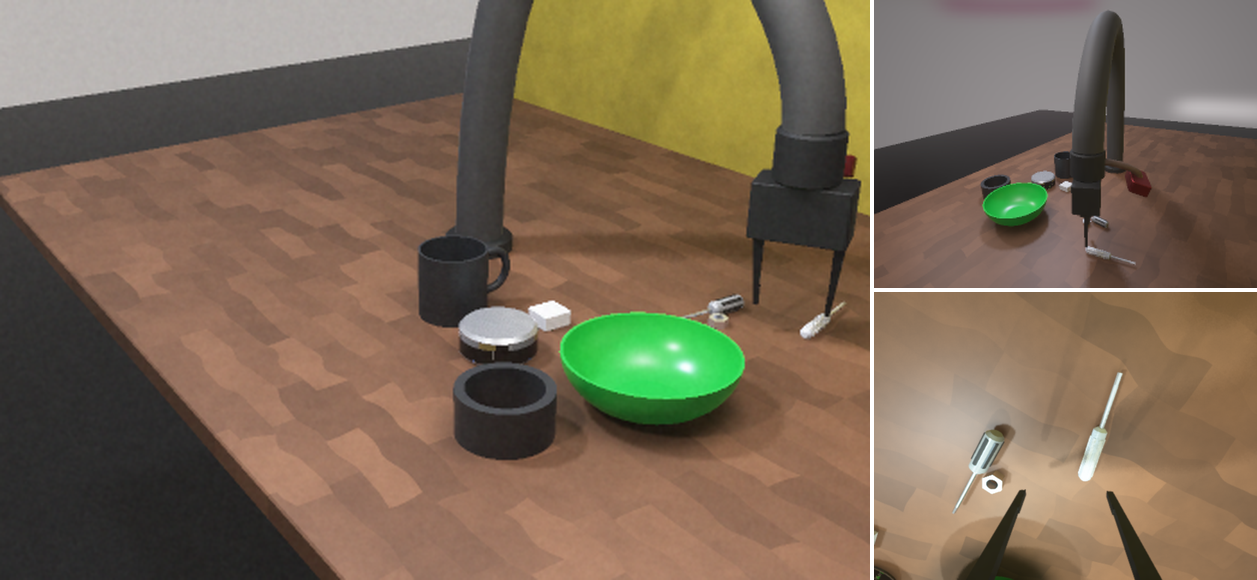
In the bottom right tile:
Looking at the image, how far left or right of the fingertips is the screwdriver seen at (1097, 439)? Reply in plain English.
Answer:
2.8cm to the right.
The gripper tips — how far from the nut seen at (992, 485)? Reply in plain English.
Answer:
Around 8.3cm, I'd say.
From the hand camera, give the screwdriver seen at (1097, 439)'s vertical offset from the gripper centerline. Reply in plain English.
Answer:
Moving 4.3cm up aligns it.
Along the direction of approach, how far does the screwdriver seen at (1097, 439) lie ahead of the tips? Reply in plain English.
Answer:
The screwdriver seen at (1097, 439) is 1.9cm ahead.
